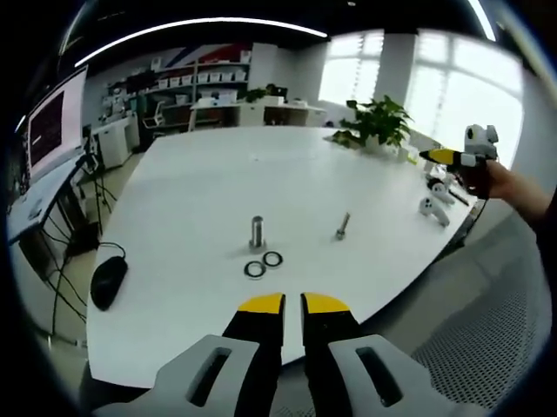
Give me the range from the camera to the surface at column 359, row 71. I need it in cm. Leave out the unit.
255.1

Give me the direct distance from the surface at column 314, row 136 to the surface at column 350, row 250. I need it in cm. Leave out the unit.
87.9

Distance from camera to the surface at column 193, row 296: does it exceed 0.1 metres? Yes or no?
Yes

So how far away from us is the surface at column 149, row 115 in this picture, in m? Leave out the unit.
3.030

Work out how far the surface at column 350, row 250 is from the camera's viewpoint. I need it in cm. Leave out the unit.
34.4

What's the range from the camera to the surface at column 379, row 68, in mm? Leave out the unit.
2061

